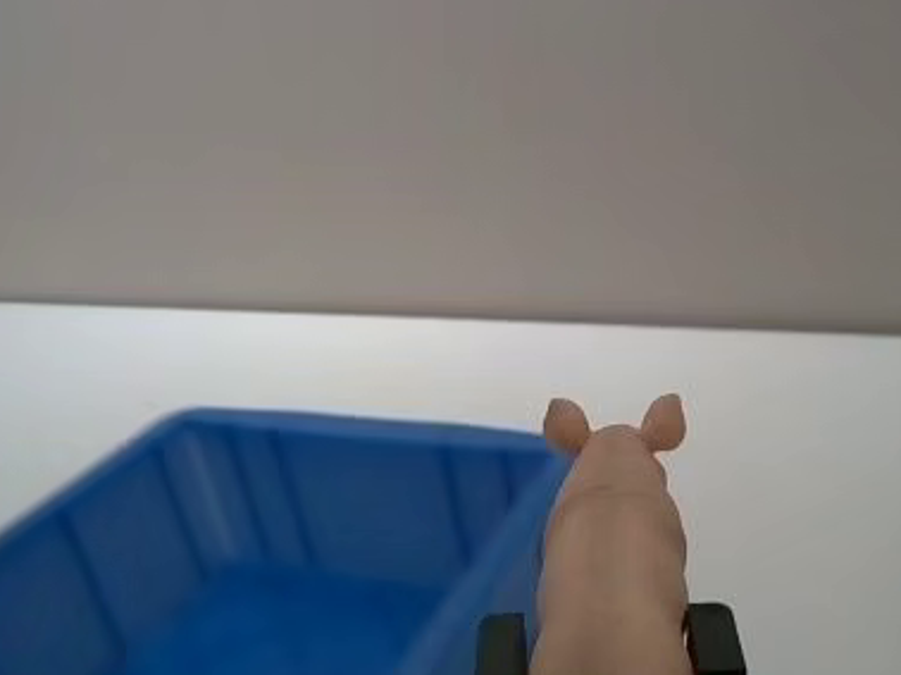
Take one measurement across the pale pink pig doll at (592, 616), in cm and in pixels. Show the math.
True span ≈ 2.6 cm
Edges: (534, 618), (682, 613)
Apparent span = √((682 − 534)² + (618 − 613)²) = 148 px
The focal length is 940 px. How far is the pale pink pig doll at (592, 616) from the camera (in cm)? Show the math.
Distance = focal length × true span / apparent span = 940 × 2.6 / 148 = 16.5 cm
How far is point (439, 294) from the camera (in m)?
0.62
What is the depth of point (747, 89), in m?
0.50
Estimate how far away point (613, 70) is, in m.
0.52
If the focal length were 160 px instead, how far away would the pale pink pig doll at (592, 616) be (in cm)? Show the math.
Distance = focal length × true span / apparent span = 160 × 2.6 / 148 = 2.8 cm
